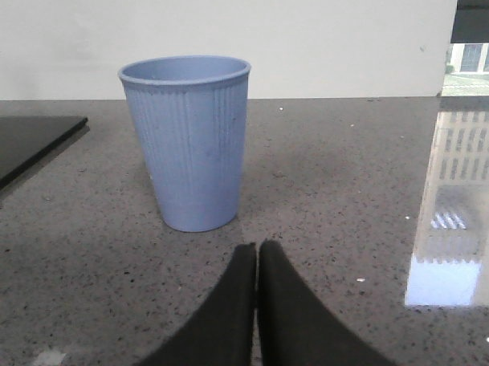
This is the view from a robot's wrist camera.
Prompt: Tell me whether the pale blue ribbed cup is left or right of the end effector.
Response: Going by the photo, left.

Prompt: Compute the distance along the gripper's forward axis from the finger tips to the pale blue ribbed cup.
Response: 13 centimeters.

